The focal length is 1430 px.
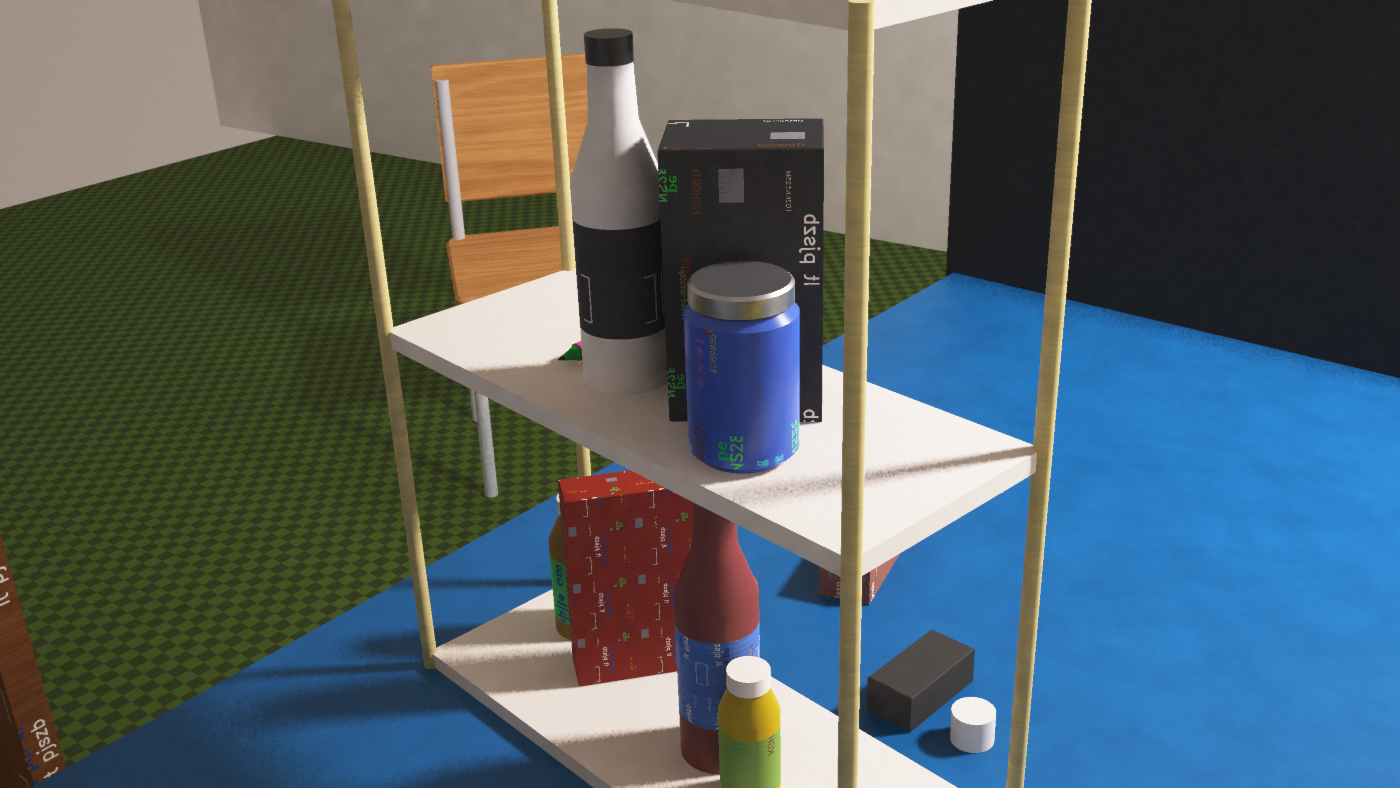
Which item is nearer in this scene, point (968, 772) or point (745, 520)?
point (745, 520)

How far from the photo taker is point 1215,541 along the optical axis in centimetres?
132.6

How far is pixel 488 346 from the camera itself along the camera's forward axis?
102.5 centimetres

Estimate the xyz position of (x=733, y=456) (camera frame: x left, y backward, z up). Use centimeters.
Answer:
(-2.0, -83.2, -3.6)

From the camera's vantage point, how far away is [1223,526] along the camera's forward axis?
53.14 inches

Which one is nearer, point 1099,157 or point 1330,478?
point 1330,478

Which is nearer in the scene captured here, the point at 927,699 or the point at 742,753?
the point at 742,753

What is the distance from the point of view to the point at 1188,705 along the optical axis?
3.650 ft

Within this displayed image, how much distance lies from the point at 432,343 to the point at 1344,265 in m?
1.104

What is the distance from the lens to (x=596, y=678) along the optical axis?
113.4 centimetres

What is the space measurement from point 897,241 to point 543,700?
3.504 meters

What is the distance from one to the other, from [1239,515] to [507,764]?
0.742 meters

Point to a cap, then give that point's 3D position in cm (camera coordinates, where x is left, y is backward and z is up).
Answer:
[972,724], at (-20.2, -105.8, -24.5)

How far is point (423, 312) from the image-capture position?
4.069 m

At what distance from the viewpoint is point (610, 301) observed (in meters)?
0.917

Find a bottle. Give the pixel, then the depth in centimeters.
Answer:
(617,229), 89.5 centimeters

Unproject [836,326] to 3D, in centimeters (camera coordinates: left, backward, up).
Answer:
(-37.2, -388.6, 18.4)

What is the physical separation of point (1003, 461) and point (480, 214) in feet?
13.669

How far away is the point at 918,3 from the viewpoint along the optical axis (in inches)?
25.83
